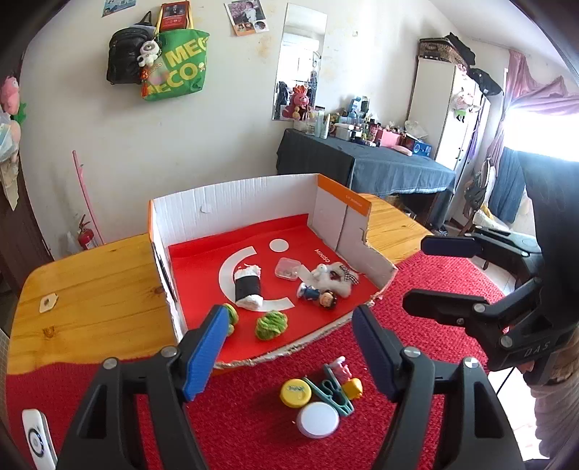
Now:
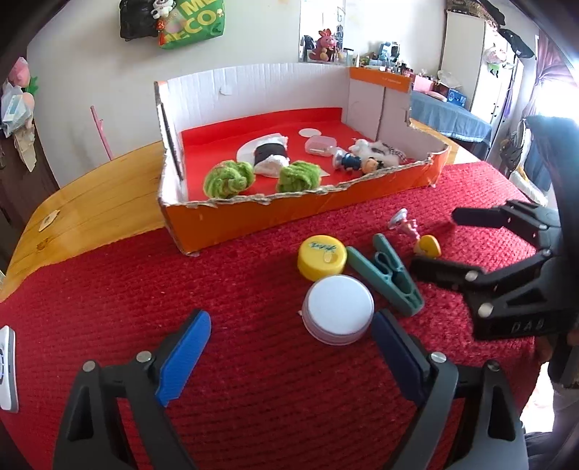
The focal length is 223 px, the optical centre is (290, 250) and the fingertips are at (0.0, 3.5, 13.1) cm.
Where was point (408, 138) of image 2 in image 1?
[363, 255]
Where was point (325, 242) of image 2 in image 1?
[296, 385]
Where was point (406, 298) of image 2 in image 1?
[341, 408]
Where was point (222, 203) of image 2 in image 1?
[225, 366]
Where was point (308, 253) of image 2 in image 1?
[287, 394]
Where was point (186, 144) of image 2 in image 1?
[173, 257]
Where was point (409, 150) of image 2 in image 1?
[362, 266]
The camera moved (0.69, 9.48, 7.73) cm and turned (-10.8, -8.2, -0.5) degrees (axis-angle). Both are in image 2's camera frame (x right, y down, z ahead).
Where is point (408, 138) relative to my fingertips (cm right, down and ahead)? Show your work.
Match in image 1: (363, 255)
Lens distortion: too large to triangulate
Depth ≈ 23.7 cm
Right of the camera ≈ 15.6 cm
Down from the camera ≈ -14.9 cm
From the fingertips = (right, down, depth) - fingertips = (15.6, -14.9, 23.7) - (0.0, 3.5, 13.1) = (15.6, -18.4, 10.6) cm
Is that point where the fingertips would close? no
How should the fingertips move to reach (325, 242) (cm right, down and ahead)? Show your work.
Match in image 1: (296, 385)
Lens distortion: too large to triangulate
Depth ≈ 14.4 cm
Right of the camera = (x - centre x) * depth / focal length = (325 - 290) * 14.4 / 223 = 2.3 cm
Down from the camera = (y - centre y) * depth / focal length = (242 - 250) * 14.4 / 223 = -0.5 cm
From the fingertips = (right, down, depth) - fingertips = (2.3, -0.5, 14.4) - (0.0, 3.5, 13.1) = (2.3, -4.0, 1.3) cm
Is that point where the fingertips would close? no
